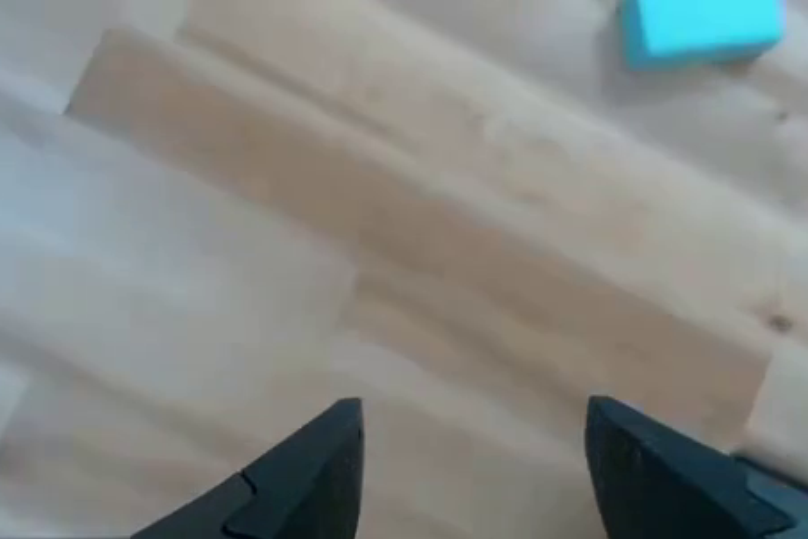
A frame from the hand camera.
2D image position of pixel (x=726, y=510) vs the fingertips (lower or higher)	lower
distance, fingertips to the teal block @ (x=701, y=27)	0.205 m
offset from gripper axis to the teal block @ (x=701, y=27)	right by 0.097 m, up by 0.085 m
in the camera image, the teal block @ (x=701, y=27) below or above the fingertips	above
